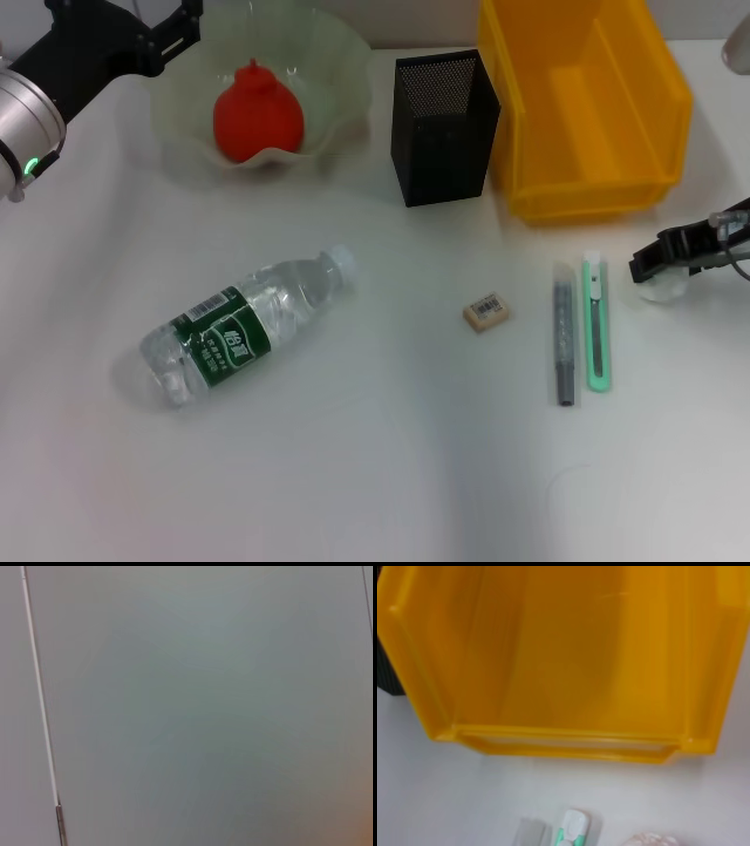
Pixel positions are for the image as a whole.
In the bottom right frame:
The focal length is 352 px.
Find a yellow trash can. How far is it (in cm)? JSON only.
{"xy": [570, 653], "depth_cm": 25.0}
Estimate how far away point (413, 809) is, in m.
0.23
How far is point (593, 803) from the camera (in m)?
0.21
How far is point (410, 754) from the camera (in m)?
0.25
